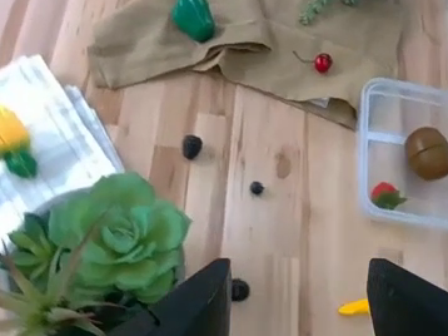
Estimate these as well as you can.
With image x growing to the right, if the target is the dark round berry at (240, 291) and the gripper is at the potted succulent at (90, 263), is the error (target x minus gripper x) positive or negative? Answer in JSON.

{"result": "positive"}

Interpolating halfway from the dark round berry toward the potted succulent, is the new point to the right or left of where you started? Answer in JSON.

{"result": "left"}

